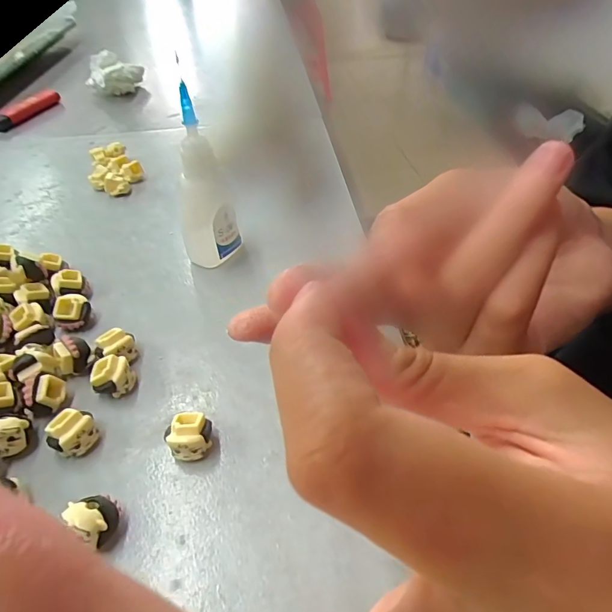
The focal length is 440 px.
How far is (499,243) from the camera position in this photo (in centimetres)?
12.9

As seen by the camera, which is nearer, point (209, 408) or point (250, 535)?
point (250, 535)

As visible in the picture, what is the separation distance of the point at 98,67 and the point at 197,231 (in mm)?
342

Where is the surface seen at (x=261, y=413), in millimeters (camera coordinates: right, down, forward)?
(-18, 43, 178)

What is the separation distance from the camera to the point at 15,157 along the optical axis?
1.192ft

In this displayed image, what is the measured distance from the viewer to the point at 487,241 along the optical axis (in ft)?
0.43

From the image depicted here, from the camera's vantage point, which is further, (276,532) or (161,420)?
(161,420)

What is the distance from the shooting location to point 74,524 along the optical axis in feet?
0.44

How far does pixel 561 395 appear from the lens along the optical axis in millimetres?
93

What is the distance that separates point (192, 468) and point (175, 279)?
112 millimetres

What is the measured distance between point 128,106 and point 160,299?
0.31 m

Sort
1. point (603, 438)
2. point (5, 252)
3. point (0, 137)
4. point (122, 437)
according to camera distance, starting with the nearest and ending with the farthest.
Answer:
point (603, 438)
point (122, 437)
point (5, 252)
point (0, 137)

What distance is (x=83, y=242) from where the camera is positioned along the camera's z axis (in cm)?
26.7

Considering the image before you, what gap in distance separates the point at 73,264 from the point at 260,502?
0.575ft

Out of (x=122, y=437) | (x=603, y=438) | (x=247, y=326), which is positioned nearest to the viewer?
(x=603, y=438)

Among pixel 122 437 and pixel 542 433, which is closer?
pixel 542 433

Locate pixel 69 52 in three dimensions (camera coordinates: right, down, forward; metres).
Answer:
(-0.334, -0.359, 0.622)

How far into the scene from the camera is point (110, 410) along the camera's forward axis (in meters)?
0.18

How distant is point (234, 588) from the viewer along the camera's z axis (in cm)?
13.4

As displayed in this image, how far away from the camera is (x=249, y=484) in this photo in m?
0.16

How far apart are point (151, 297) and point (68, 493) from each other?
106 mm

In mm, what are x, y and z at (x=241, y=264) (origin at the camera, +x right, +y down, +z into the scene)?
(-37, -24, 252)

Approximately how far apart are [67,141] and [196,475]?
1.140 ft
